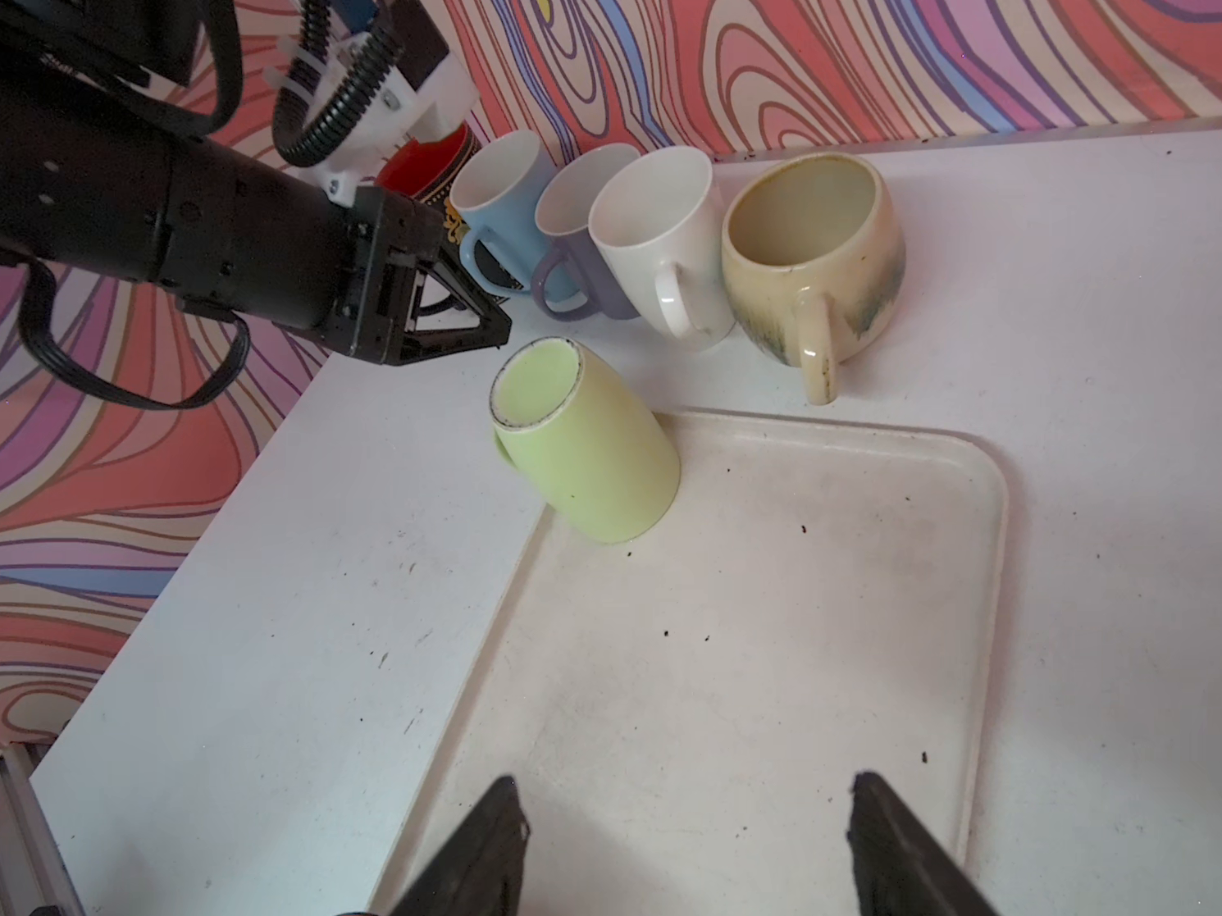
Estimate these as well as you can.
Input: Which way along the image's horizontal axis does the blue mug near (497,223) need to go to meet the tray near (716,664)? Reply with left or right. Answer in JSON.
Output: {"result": "right"}
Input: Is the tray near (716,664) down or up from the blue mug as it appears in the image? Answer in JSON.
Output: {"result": "down"}
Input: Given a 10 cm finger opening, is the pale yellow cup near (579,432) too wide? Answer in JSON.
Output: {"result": false}
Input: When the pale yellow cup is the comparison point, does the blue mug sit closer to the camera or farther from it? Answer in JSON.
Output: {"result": "farther"}
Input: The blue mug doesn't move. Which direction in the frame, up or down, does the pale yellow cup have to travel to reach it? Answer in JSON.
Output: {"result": "up"}
